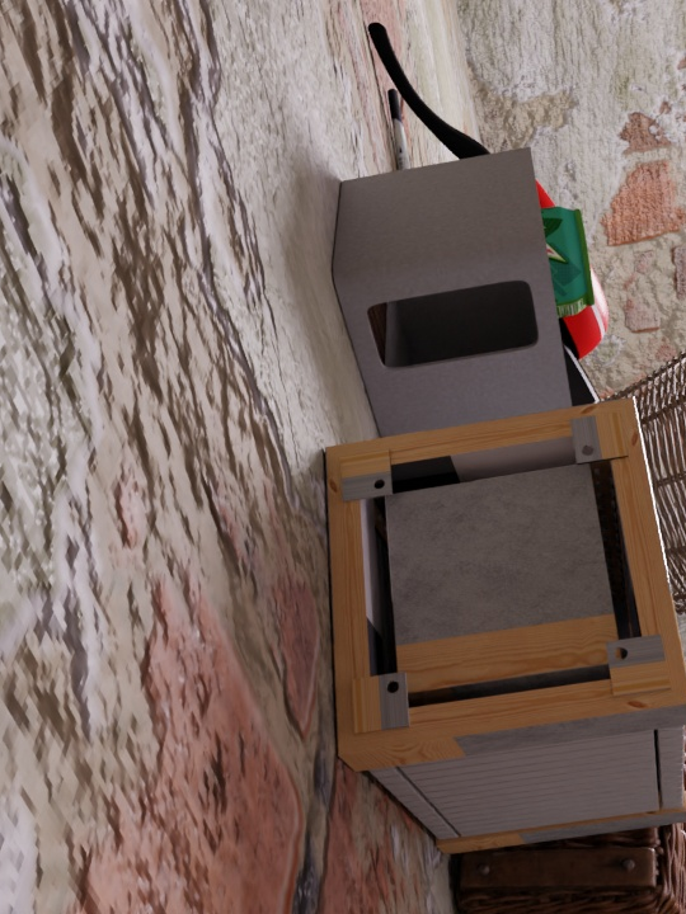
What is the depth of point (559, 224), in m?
1.004
